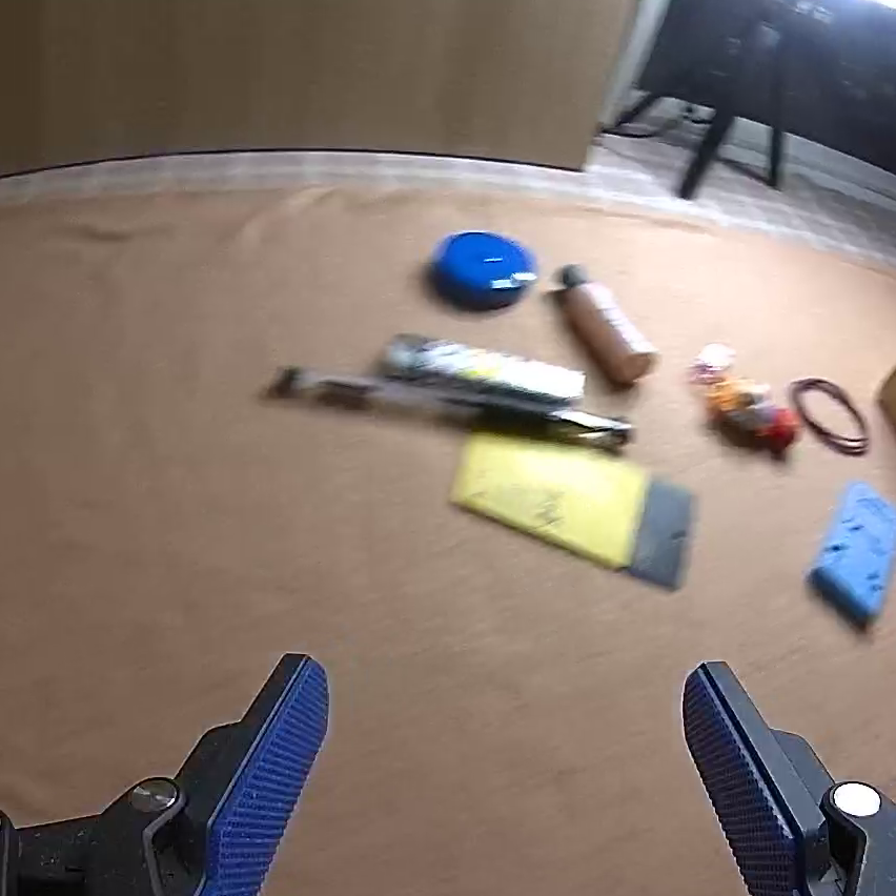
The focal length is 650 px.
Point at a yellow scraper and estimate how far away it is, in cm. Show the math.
Location: (567, 508)
Opposite edges: (460, 457), (688, 541)
Size in the image = √((688 - 460)² + (541 - 457)²) = 243 px
True size ≈ 9.7 cm
Distance from the camera = focal length · true size / size in the image = 650 · 9.7 / 243 = 25.9 cm
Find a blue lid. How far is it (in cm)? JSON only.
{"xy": [484, 270], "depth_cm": 30.5}
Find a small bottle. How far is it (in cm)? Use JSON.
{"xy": [605, 324], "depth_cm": 29.7}
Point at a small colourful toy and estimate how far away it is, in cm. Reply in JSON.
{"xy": [746, 404], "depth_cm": 28.9}
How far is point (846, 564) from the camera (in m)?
0.26
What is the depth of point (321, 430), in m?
0.24
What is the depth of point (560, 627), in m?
0.22
